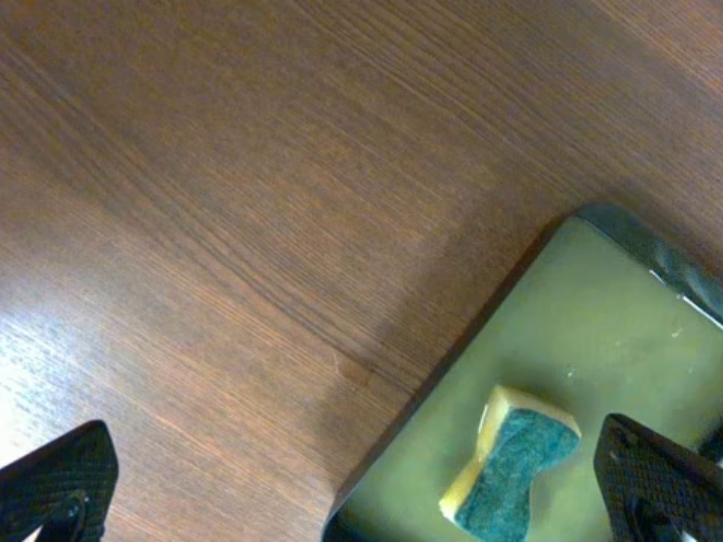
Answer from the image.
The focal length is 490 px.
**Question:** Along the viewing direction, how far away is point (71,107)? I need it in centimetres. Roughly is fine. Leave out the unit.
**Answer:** 30

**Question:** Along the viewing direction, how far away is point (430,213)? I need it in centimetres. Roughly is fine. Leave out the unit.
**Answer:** 31

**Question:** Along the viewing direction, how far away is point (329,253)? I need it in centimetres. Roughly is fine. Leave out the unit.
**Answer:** 31

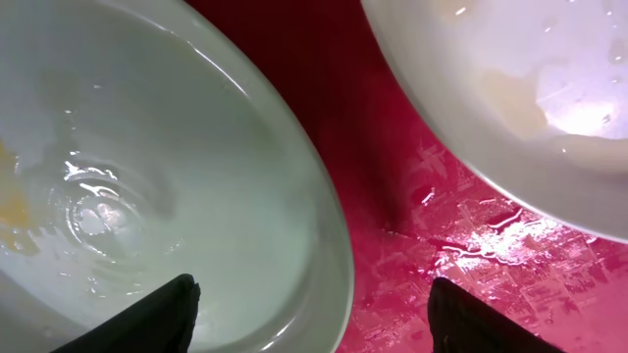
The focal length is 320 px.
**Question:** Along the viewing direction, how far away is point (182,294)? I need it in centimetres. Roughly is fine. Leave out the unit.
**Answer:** 9

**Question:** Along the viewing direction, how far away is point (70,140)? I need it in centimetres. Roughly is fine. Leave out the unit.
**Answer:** 11

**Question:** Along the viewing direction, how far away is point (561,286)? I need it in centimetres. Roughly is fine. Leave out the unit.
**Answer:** 11

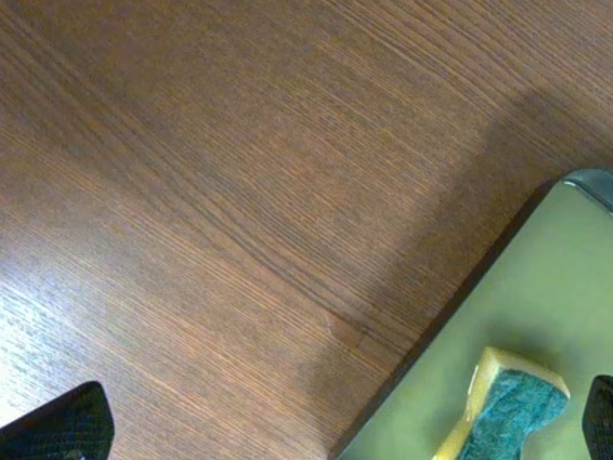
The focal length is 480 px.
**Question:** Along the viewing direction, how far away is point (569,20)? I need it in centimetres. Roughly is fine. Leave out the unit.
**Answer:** 29

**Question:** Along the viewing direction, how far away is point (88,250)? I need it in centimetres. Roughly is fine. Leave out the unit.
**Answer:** 33

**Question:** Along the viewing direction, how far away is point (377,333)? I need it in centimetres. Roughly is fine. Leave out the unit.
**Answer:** 32

